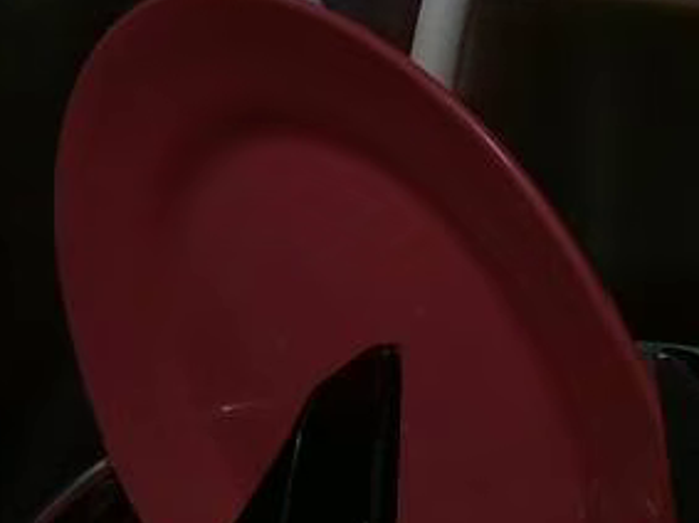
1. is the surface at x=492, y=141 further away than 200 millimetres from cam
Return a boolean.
False
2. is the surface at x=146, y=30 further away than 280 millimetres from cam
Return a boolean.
False
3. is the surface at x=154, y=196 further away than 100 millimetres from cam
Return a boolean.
True
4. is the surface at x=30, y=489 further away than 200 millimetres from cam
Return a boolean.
True
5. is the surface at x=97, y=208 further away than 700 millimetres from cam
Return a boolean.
False
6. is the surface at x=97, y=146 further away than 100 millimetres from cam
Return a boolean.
True
